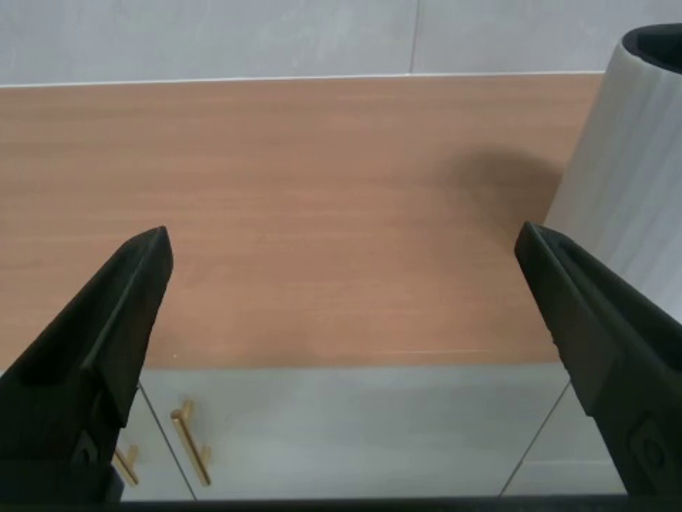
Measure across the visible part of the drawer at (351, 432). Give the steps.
Real size ≈ 40.2 cm
Edge pixels: (166, 435), (537, 430)
Size in pixels = √((537 - 166)² + (435 - 430)²) = 371 px
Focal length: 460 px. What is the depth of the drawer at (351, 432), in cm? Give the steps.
Distance = focal length · real size / size in pixels = 460 · 40.2 / 371 = 49.8 cm
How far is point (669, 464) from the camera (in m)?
0.073
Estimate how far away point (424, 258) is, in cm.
45.5
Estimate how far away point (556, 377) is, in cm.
42.1
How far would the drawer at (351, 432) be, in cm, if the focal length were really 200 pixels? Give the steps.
Distance = focal length · real size / size in pixels = 200 · 40.2 / 371 = 21.7 cm
